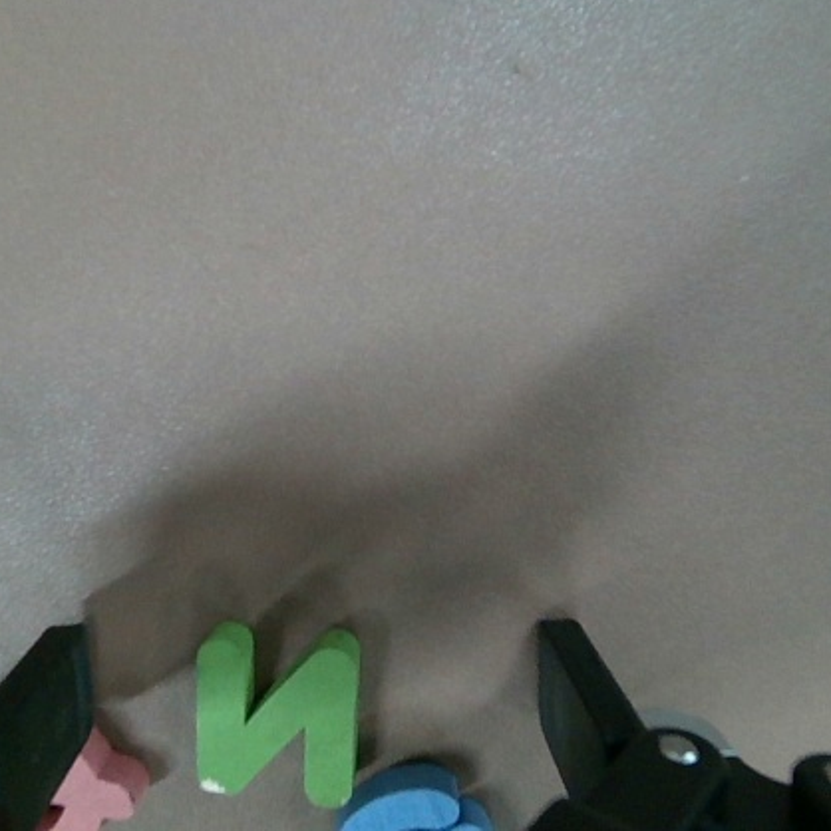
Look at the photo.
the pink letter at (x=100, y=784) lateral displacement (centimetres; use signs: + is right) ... -4.0
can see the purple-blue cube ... False.
